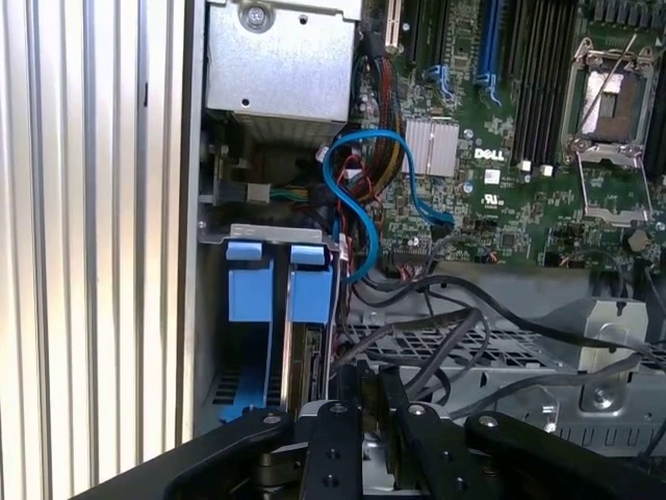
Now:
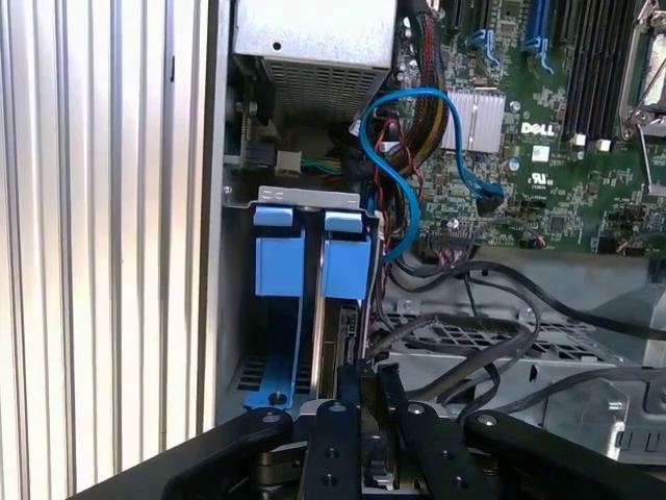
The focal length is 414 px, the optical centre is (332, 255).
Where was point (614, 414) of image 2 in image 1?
[548, 416]
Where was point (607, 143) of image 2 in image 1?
[549, 168]
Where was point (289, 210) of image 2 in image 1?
[259, 246]
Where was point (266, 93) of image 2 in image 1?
[237, 133]
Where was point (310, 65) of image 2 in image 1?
[276, 117]
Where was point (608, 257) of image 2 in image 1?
[554, 270]
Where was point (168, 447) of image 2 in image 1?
[145, 457]
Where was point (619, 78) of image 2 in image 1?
[560, 109]
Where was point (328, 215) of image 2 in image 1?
[293, 249]
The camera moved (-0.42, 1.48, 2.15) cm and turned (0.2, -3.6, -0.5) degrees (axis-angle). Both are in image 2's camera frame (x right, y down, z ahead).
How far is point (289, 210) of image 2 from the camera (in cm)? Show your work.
Match in image 1: (259, 246)
Lens distortion: small
Without the rotation = (259, 246) rotated by (-0.2, 3.6, 0.5) degrees = (286, 247)
Shift in y = 247 - 210 = 37 px
Pixels from centre = 247 - 255 = -8 px
Depth = (focal length × move down - pixels from centre × move ahead) / shift = (414 × 1.48 - (-8) × 2.15) / 37 = (612.72 - (-17.2)) / 37 = 629.92 / 37 = 17.0 cm
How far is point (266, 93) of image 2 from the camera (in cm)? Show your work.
Match in image 1: (237, 133)
Lens distortion: small
Without the rotation = (237, 133) rotated by (-0.2, 3.6, 0.5) degrees = (265, 135)
Shift in y = 135 - 93 = 42 px
Pixels from centre = 135 - 255 = -120 px
Depth = (focal length × move down - pixels from centre × move ahead) / shift = (414 × 1.48 - (-120) × 2.15) / 42 = (612.72 - (-258)) / 42 = 870.72 / 42 = 20.7 cm
